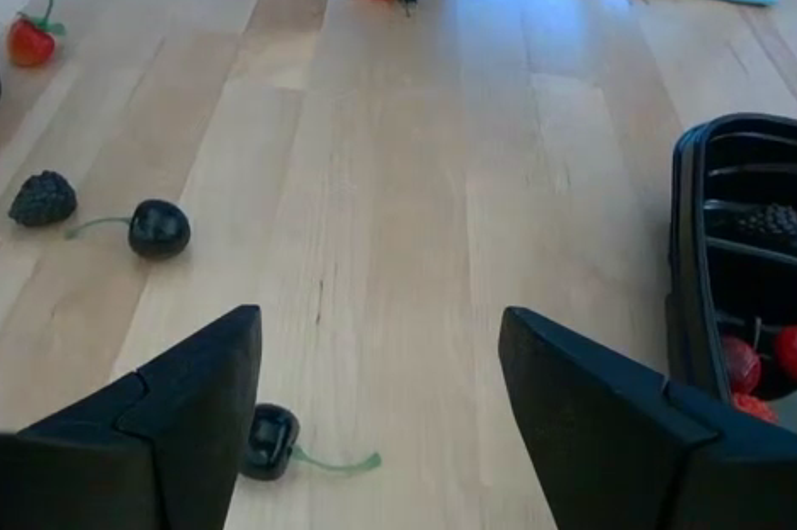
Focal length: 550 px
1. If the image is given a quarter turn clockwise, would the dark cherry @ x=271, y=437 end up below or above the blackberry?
Below
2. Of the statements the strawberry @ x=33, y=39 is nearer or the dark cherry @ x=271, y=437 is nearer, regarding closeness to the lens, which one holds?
The dark cherry is nearer
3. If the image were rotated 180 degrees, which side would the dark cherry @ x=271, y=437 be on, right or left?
Right
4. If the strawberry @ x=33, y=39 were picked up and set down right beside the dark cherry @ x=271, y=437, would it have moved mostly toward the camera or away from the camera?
Toward the camera
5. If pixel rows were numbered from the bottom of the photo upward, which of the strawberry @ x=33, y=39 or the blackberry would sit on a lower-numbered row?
The blackberry
